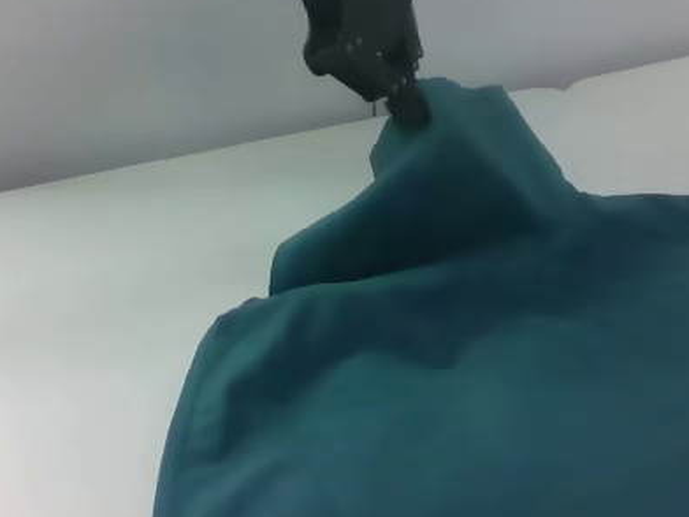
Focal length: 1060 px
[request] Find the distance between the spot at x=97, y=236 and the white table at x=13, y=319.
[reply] 11cm
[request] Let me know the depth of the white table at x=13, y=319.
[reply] 64cm
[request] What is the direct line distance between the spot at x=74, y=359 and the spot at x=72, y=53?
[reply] 30cm
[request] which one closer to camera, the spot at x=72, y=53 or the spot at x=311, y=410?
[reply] The spot at x=311, y=410
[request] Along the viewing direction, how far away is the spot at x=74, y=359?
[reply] 59cm
